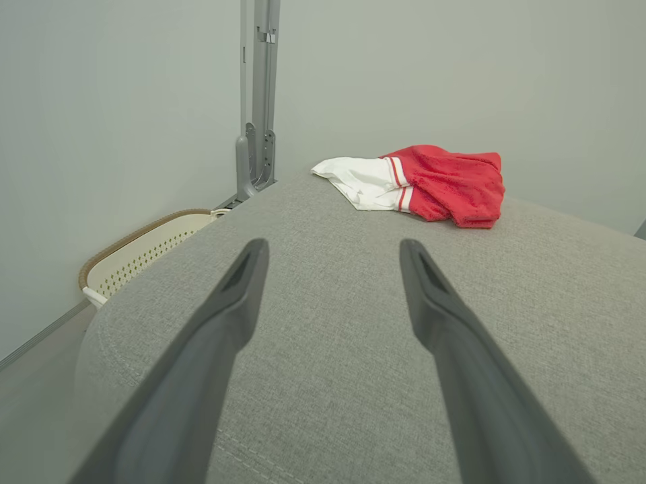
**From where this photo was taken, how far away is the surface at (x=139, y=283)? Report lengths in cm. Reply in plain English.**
I'd say 28.1 centimeters.

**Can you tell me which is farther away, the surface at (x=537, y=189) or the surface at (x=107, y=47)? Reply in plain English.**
The surface at (x=537, y=189).

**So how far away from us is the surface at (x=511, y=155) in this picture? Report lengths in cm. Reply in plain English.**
Depth: 73.9 centimeters.

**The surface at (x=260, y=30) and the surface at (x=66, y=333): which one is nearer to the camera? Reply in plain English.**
The surface at (x=66, y=333).

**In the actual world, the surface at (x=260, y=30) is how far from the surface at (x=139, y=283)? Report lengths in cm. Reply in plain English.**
They're about 77.1 centimeters apart.

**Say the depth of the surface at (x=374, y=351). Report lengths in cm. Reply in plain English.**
Maybe 24.2 centimeters.

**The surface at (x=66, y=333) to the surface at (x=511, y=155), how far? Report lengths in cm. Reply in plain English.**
It's about 97.3 centimeters.

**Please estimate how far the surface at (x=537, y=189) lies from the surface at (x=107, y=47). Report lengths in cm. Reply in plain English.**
Best guess: 88.9 centimeters.

